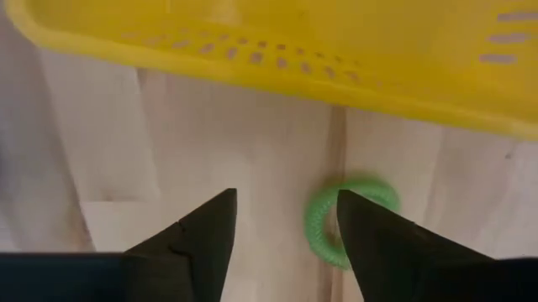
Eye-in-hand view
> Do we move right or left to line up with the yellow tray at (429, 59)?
right
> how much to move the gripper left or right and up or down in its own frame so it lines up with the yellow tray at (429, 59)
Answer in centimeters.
5.8 right; 5.2 up
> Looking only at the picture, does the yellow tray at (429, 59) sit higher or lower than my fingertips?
higher
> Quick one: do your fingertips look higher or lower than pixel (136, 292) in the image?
higher
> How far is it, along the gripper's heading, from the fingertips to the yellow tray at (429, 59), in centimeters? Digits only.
2.5
